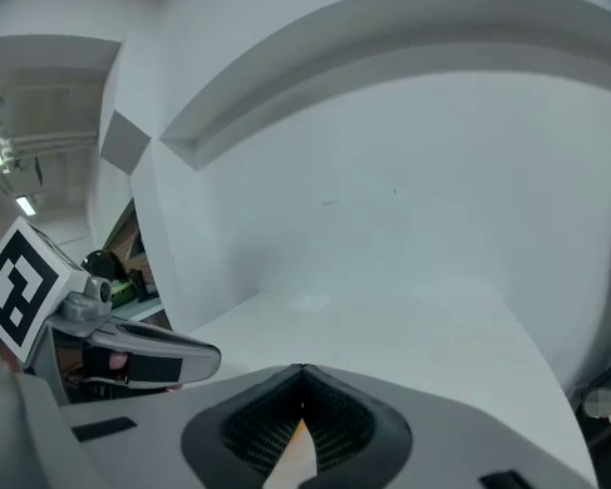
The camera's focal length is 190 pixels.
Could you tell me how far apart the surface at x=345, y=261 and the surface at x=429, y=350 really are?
~30.9 cm
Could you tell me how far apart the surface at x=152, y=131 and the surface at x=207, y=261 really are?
~59.9 cm
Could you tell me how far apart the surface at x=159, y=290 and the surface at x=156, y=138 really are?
~73.2 cm
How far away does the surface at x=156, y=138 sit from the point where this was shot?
Its depth is about 61.4 cm.
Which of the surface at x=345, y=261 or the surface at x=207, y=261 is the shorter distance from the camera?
The surface at x=345, y=261 is in front.
